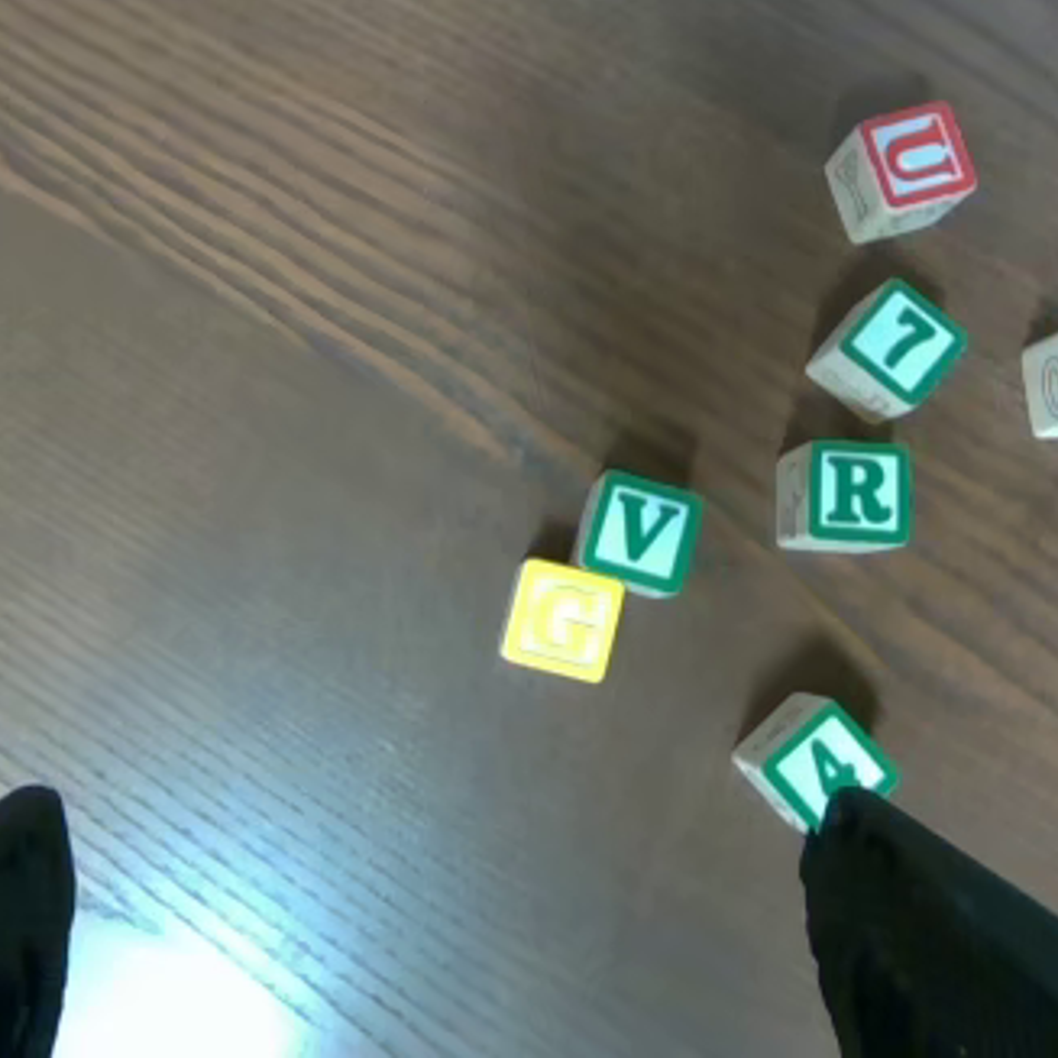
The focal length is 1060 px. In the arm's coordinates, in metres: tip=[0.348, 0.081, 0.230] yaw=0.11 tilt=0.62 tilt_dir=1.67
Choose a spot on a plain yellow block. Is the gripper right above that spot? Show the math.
Plain yellow block: pixel (564, 603)
Where the gripper would land: (419, 705)
Error right in the image: about 0.041 m
Error up in the image: about 0.031 m
Image right, in the arm's axes = (cos(yaw), sin(yaw)) = (cos(0.11), sin(0.11)) = (0.994, 0.110)
Image up, in the arm's axes = (-sin(yaw), cos(yaw)) = (-0.110, 0.994)
Move = error right * image right + error up * image up = 0.041 * (0.994, 0.110) + 0.031 * (-0.110, 0.994) = (0.037, 0.035) m
New position = tip + move = (0.348, 0.081) + (0.037, 0.035) = (0.385, 0.116) m
Distance to move = sqrt(0.037^2 + 0.035^2) = 0.051 m
Lined up (within 0.02 m)? 0.051 >= 0.02, so no
